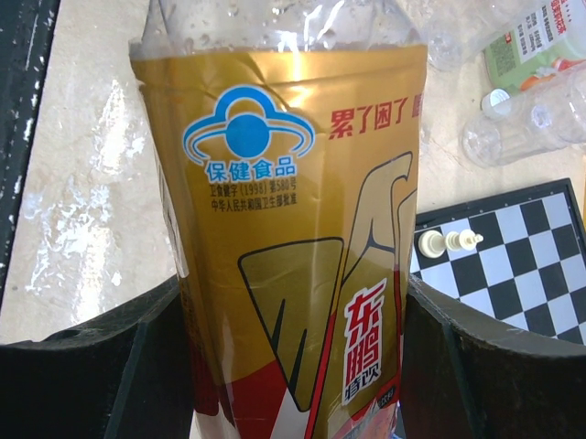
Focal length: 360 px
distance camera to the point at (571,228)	40.1 cm.
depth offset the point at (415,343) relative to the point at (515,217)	-27.6 cm.
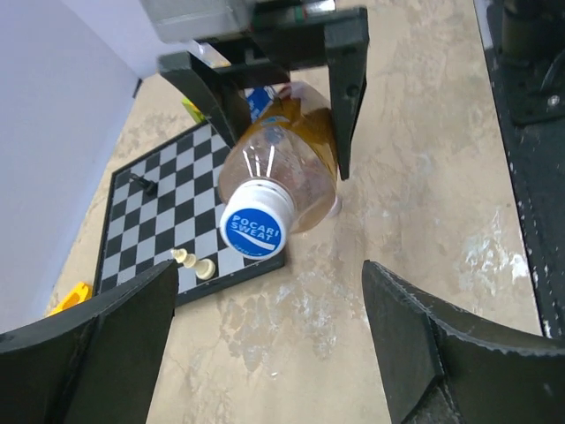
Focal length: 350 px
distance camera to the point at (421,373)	8.7 cm.
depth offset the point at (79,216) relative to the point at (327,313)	32.9 cm.
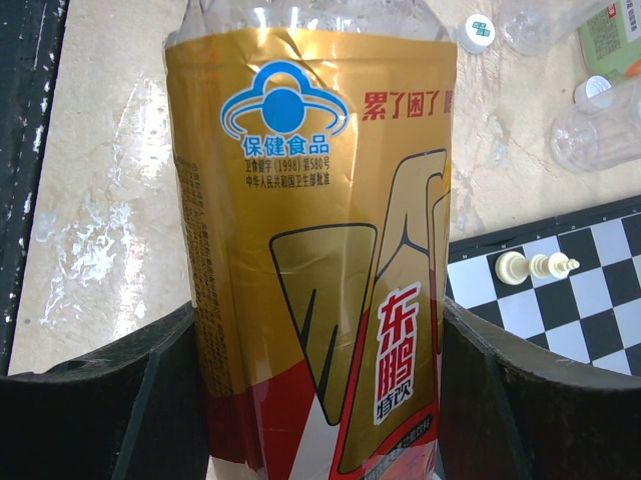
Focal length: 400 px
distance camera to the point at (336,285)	7.5 cm.
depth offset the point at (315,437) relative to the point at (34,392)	3.9 cm.
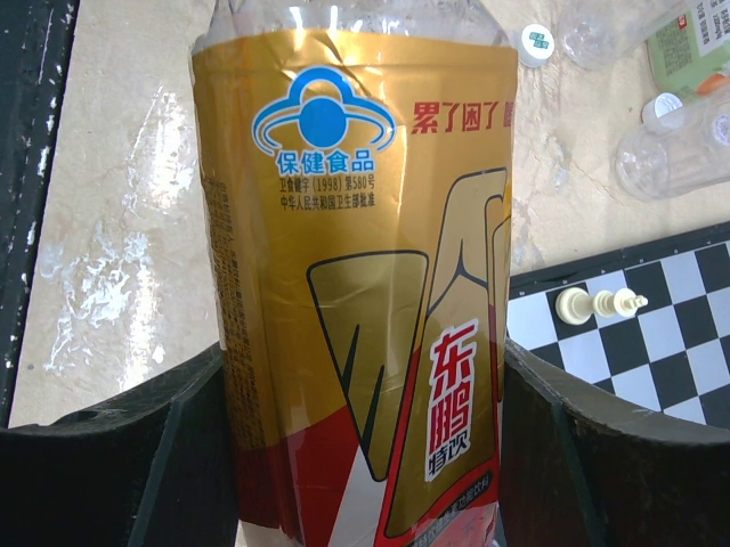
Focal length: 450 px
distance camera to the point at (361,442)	8.2 cm.
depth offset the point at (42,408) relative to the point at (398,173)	17.7 cm.
